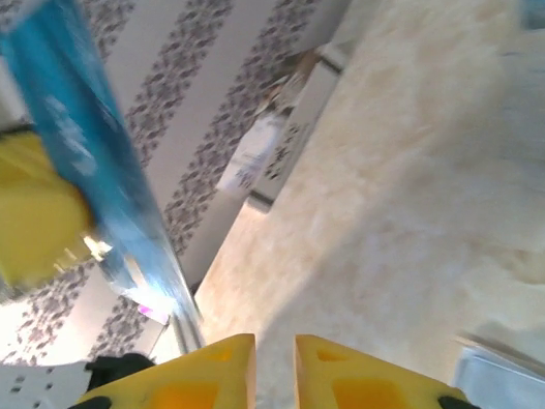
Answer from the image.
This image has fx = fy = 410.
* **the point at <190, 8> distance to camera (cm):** 68.1
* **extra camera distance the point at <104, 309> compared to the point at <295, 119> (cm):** 12.4
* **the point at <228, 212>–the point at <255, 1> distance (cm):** 38.5
